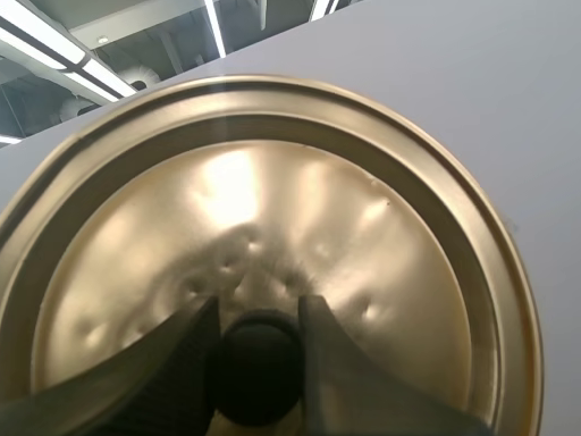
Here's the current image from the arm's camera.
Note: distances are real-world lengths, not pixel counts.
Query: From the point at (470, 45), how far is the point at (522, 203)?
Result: 13.5 cm
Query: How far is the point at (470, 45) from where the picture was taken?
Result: 35.1 cm
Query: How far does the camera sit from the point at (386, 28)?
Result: 35.0 cm
